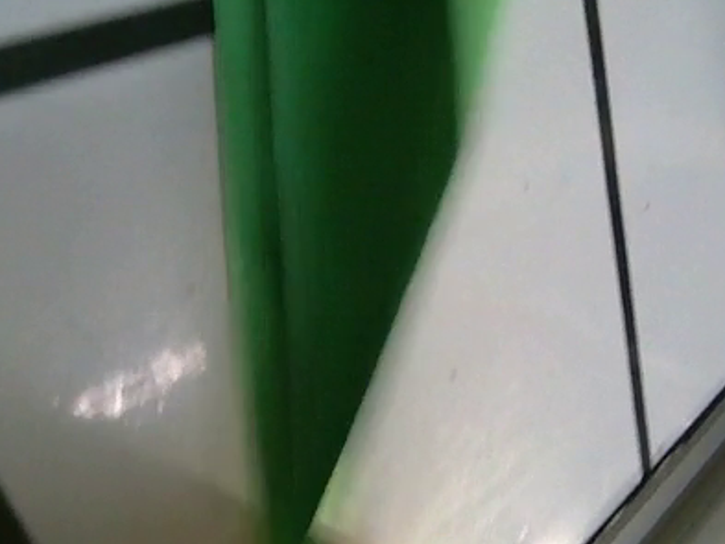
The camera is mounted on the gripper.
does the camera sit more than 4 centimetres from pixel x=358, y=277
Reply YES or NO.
YES
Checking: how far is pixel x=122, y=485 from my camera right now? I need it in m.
0.068 metres.
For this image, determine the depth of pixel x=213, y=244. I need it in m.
Approximately 0.072 metres.
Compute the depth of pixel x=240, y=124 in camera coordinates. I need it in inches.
Approximately 2.9 inches.
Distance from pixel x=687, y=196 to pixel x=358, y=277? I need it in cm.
Looks like 8.2 centimetres.
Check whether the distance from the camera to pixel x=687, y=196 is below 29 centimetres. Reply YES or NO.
YES
